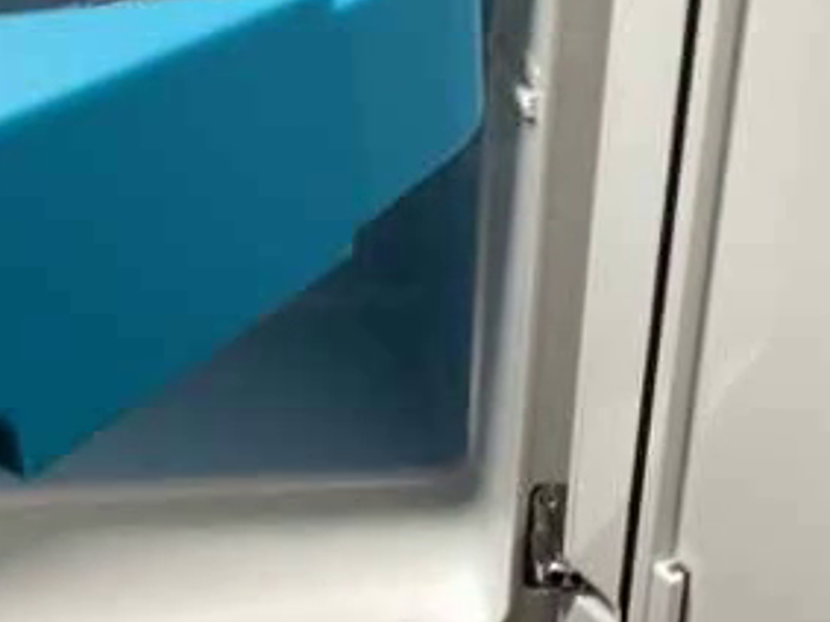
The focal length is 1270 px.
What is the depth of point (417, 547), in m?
0.41
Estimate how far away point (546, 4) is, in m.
0.33
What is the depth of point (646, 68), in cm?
30.3
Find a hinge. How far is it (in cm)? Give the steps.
Position in the image: (549, 567)
Endpoints: (554, 485), (554, 588)
Size in pixels = 588 − 485 = 103 px
Physical size ≈ 2.8 cm
Distance = focal length × physical size ÷ size in pixels = 1270 × 2.8 ÷ 103 = 34.5 cm
